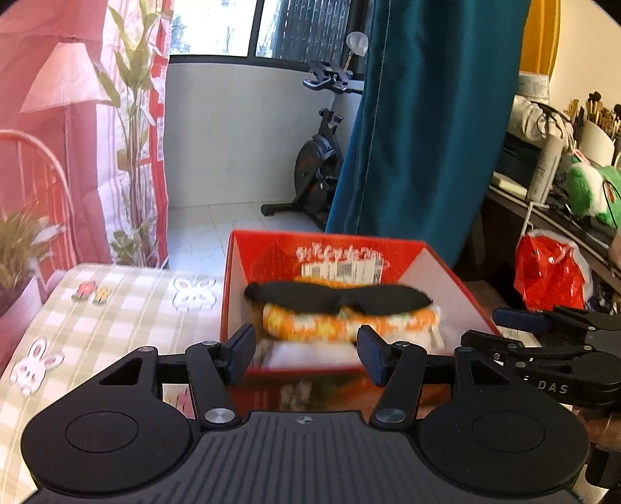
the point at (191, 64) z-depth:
137.9cm
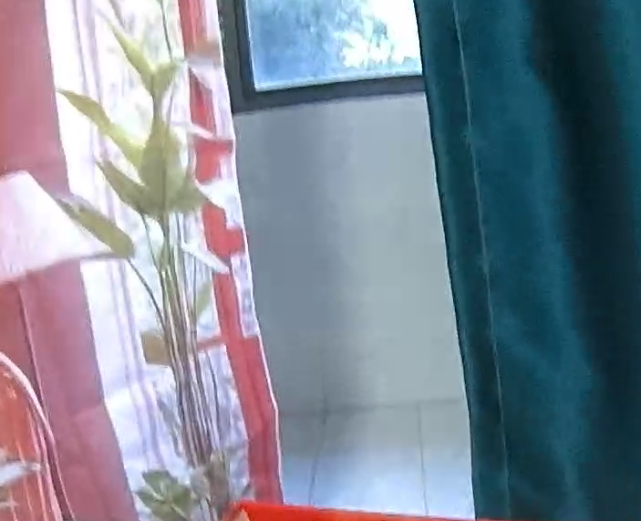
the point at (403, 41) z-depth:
208.6cm
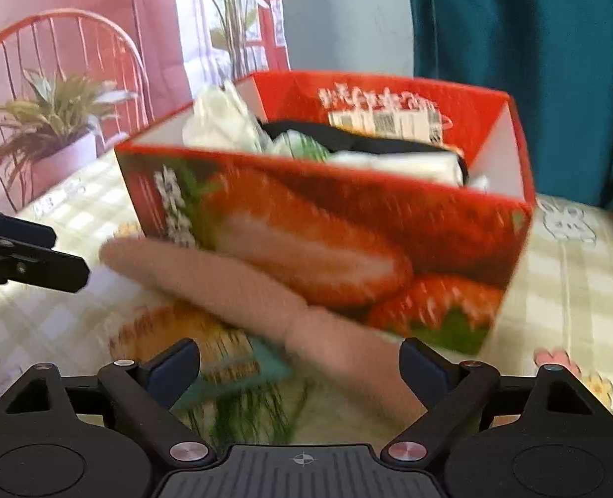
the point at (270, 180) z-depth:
21.5cm
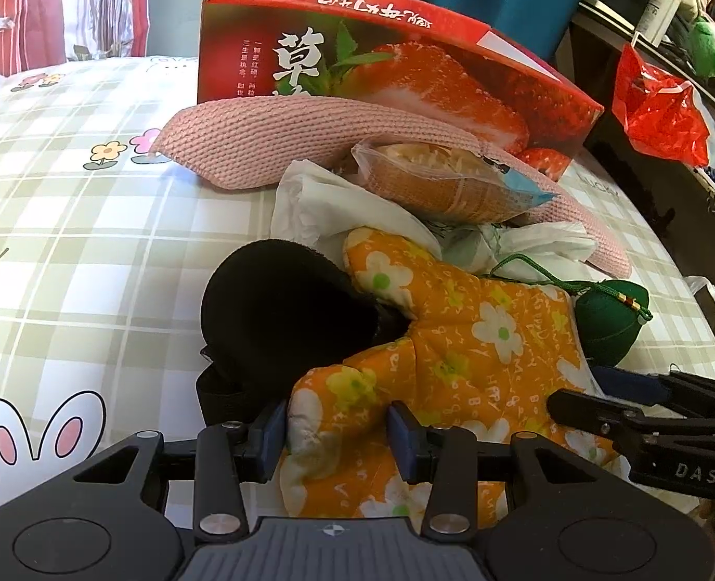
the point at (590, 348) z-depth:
22.7cm
